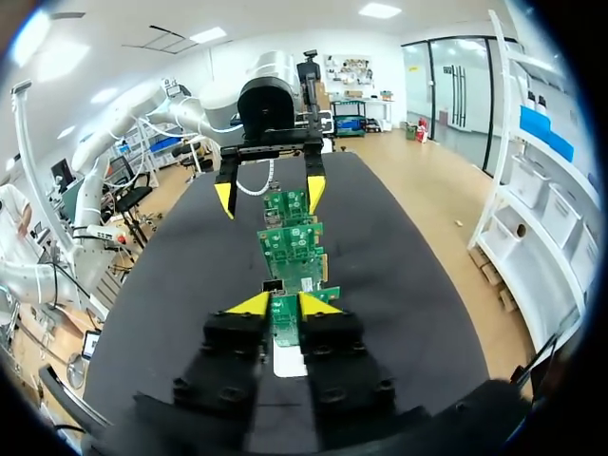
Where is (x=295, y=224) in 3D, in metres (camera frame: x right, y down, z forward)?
(0.007, 0.005, 0.284)

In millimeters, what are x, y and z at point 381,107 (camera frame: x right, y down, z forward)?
(1924, -2425, 3478)

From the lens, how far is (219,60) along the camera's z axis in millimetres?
2658

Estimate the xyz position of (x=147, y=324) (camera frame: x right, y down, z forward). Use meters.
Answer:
(-0.260, 0.187, 0.258)

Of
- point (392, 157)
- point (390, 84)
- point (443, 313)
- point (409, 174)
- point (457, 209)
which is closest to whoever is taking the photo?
point (443, 313)

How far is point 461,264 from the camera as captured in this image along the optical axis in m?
0.998

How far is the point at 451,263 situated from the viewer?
1.032 m

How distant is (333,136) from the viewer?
3346 mm

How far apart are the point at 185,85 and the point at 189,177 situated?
6.496ft

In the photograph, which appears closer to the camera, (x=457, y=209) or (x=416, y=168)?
(x=457, y=209)

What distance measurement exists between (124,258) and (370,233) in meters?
2.276

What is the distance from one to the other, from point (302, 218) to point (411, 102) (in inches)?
188.14

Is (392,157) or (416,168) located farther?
(392,157)

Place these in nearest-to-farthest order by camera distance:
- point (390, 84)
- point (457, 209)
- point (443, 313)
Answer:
point (443, 313)
point (457, 209)
point (390, 84)

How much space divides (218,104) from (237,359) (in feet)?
1.319

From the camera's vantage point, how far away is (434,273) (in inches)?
10.77

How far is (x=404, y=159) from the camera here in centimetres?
241.6

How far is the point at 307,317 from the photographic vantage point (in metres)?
0.080

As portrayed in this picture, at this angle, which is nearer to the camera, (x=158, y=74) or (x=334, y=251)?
(x=334, y=251)

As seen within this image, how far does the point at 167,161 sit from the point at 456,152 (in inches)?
240.53

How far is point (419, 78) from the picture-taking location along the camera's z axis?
2.675 metres

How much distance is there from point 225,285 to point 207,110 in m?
0.338

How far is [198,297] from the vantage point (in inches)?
12.13
